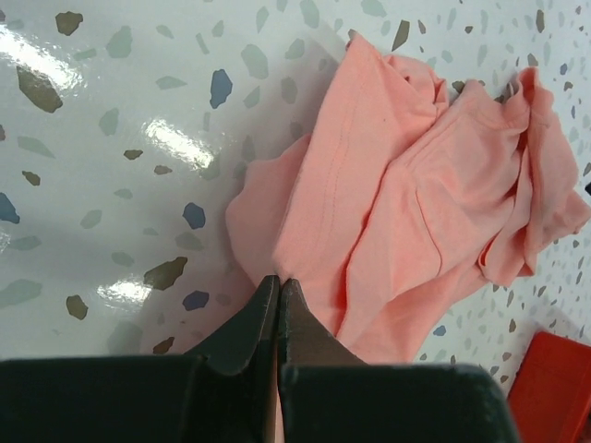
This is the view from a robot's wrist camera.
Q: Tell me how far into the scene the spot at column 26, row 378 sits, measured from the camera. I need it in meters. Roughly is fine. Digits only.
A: 0.03
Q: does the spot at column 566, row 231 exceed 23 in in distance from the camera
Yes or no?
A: No
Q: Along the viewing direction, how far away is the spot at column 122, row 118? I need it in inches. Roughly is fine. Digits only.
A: 7
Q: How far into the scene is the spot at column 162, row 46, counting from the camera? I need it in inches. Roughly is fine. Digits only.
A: 7
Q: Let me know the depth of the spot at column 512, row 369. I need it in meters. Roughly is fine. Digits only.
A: 0.45
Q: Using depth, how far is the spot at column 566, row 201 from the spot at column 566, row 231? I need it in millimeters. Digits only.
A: 31
